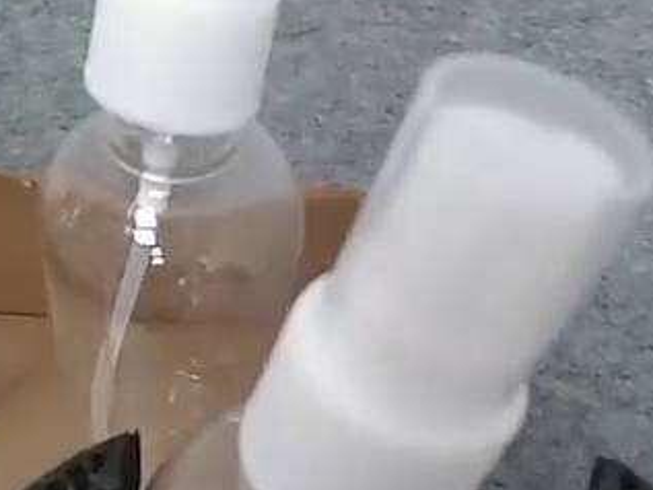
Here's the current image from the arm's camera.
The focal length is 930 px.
Relative to the camera, is the spot at <485, 31> farther off than the spot at <616, 412>? True or false?
True.

Range to the spot at <594, 388>?
Roughly 26.0 centimeters.

Measure the spot at <651, 274> to the spot at <594, 388>, straight line.
Roughly 4.6 centimeters.

Which is the more faraway one, the spot at <347, 5> or the spot at <651, 274>?
The spot at <347, 5>.

how far is the spot at <485, 31> from the spot at <616, 412> in real life
Roughly 15.8 centimeters.

